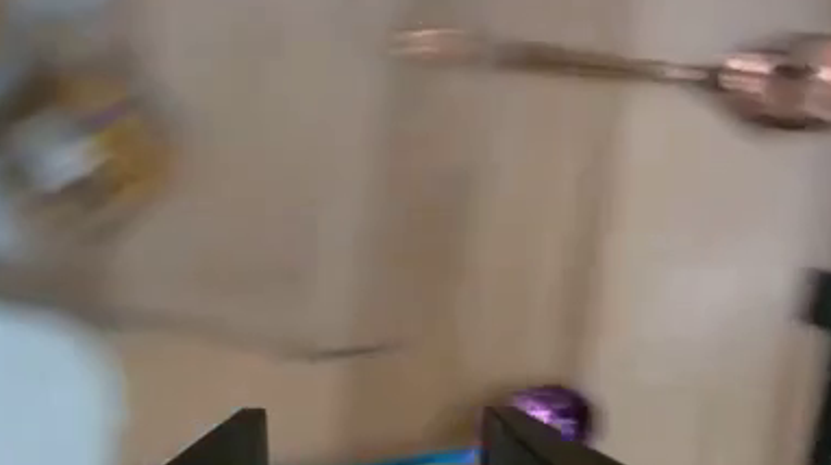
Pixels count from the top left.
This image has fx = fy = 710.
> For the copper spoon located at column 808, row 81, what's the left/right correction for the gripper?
19.9 centimeters to the right.
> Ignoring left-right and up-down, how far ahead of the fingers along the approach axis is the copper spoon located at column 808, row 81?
22.2 centimeters.
